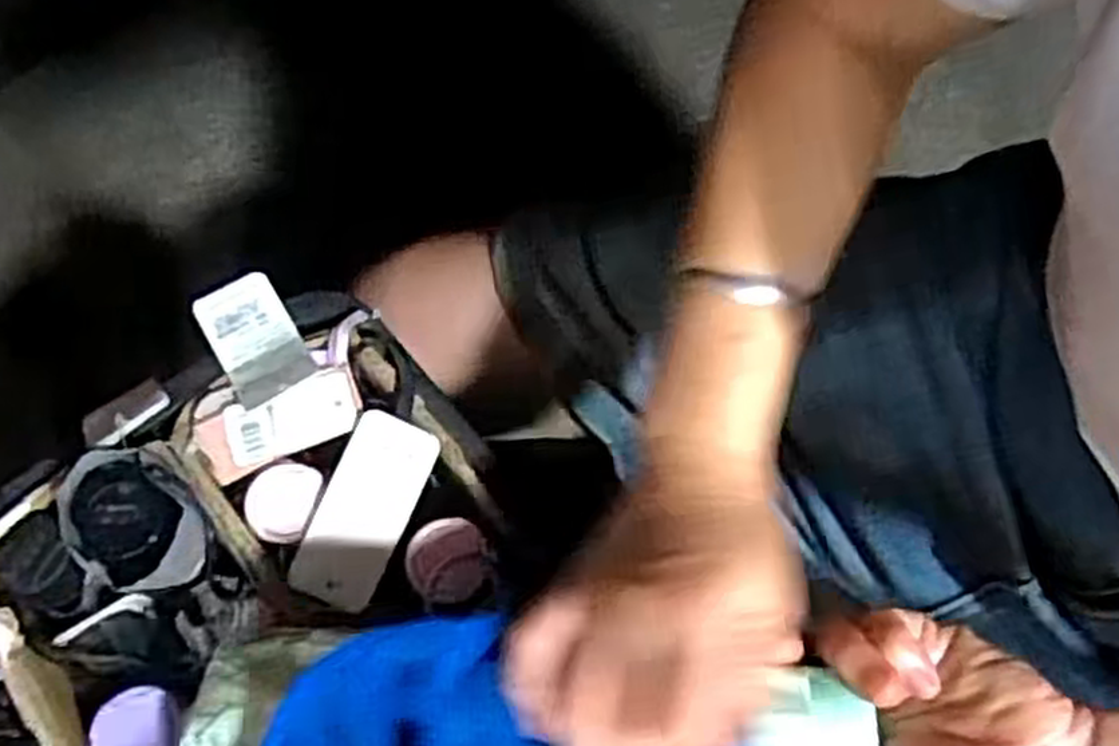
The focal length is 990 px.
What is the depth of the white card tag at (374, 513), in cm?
46.9
